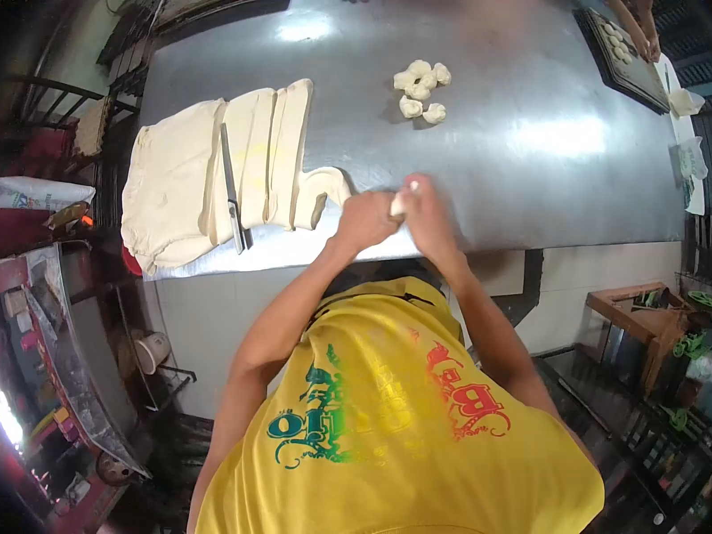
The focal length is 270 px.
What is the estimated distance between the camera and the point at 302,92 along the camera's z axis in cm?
49.1

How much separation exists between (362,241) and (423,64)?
1.458ft

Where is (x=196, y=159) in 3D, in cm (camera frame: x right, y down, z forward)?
(-36.4, -24.3, 50.8)

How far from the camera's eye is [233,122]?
1.680ft

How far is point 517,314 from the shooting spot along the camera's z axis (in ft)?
4.790

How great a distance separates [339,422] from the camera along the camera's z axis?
0.200 m

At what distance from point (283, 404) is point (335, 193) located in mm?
394

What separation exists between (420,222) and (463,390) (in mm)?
252

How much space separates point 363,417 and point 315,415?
0.136 feet

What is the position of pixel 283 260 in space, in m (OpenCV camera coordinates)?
(-0.161, -0.014, 0.589)

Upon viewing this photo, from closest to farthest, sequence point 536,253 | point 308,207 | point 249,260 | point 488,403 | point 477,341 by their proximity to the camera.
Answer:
point 488,403, point 477,341, point 308,207, point 249,260, point 536,253

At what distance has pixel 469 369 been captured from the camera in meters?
0.243

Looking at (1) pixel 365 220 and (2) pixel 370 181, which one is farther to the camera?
(2) pixel 370 181

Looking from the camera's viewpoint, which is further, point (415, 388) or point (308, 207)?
point (308, 207)

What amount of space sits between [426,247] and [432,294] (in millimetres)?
173

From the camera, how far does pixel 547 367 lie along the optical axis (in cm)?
125.9

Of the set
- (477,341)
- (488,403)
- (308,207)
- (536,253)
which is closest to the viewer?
(488,403)

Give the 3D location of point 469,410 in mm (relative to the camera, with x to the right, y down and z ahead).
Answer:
(92, 119, 188)

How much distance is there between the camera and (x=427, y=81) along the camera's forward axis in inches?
18.49

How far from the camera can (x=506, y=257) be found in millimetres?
1375

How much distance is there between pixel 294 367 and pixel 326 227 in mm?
330

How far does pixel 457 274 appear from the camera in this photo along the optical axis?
38.1cm
